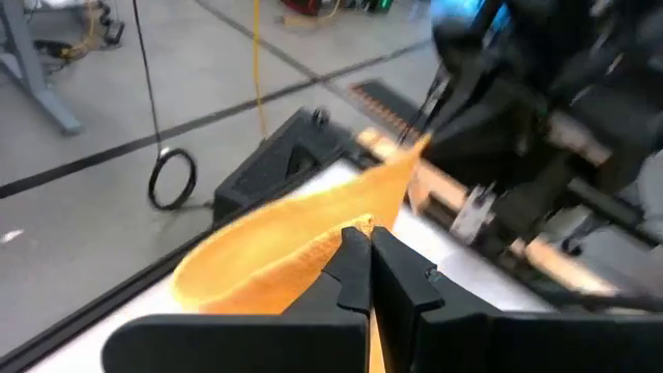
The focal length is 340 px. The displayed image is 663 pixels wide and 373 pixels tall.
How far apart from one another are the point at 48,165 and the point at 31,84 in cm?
58.2

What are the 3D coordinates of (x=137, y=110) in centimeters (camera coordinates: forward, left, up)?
(201.4, 119.2, 48.4)

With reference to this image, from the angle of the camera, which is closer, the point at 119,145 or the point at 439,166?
the point at 439,166

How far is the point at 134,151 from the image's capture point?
5.801ft

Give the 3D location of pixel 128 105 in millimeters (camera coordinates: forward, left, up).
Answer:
(2018, 1246, 517)

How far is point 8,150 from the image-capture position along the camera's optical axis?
1546 millimetres

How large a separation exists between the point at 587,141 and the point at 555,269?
0.658 meters

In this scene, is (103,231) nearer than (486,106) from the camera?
No

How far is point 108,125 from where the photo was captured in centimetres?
184.9

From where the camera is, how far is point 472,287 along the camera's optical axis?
621 millimetres

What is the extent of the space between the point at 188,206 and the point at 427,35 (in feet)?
14.206

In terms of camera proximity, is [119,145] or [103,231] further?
[119,145]

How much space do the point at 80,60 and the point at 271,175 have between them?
2.017 m

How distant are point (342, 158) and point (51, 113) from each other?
1.799 metres

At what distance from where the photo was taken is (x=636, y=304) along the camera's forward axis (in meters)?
0.588

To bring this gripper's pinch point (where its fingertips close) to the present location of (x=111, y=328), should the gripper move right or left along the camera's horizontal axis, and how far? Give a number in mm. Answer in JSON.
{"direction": "left", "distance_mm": 282}

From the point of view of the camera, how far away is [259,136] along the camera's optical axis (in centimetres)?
217.9

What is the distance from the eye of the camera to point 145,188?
5.323 feet

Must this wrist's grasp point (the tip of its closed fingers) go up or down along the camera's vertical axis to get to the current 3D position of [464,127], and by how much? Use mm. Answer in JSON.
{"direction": "up", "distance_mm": 62}

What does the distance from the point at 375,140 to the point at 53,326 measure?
714 mm

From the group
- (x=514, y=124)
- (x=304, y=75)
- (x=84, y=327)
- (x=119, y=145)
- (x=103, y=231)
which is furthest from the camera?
(x=304, y=75)

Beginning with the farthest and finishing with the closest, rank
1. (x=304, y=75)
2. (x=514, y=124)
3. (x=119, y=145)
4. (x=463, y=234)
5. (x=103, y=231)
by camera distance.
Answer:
(x=304, y=75), (x=119, y=145), (x=103, y=231), (x=463, y=234), (x=514, y=124)

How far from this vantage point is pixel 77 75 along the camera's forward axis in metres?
2.068

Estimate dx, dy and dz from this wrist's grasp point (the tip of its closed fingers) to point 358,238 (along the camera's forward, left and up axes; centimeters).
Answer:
(-1.6, 0.3, 0.6)

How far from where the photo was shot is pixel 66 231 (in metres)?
1.356

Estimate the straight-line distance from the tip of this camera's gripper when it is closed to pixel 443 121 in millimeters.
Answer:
169

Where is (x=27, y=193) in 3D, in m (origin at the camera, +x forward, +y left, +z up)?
(1.421, 1.315, -0.012)
